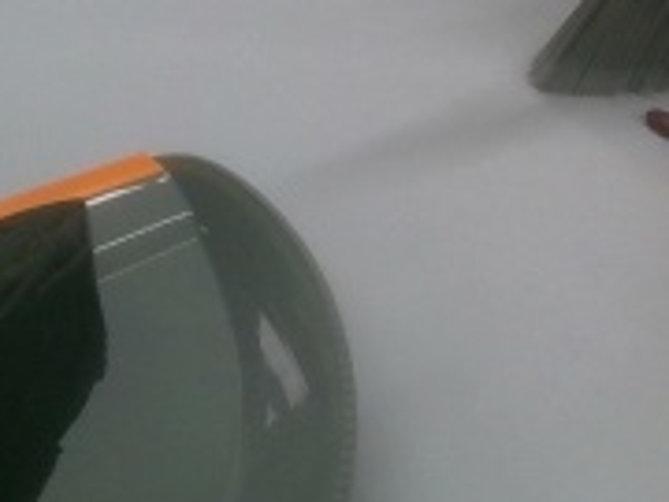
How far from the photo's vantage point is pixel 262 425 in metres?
0.191

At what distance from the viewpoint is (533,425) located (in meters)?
0.199

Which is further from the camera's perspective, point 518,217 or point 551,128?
point 551,128

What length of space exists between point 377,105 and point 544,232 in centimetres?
7.7

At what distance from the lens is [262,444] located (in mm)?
188

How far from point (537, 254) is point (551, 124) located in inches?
2.72

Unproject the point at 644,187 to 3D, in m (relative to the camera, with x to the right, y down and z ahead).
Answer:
(0.105, -0.021, 0.268)

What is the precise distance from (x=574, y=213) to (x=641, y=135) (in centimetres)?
5.7

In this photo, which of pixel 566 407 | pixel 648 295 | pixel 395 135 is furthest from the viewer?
pixel 395 135

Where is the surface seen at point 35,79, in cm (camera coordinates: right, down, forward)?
(-10.0, -5.8, 27.2)

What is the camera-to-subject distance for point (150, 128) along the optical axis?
262mm

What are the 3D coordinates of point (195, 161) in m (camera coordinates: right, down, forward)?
(-0.040, -0.026, 0.232)

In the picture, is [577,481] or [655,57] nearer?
[577,481]

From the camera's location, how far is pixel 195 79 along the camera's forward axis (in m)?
0.282

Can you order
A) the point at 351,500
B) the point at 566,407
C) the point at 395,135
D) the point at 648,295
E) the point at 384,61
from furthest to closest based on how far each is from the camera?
the point at 384,61 → the point at 395,135 → the point at 648,295 → the point at 566,407 → the point at 351,500

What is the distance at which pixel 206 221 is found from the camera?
224 millimetres

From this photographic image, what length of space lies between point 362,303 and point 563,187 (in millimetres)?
88

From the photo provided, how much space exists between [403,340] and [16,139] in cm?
13.5

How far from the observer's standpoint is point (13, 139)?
251 millimetres

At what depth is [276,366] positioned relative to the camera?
0.666 ft

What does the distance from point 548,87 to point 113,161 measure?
164 millimetres

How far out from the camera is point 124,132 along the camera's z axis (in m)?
0.259

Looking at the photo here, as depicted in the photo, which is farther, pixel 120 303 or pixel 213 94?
pixel 213 94
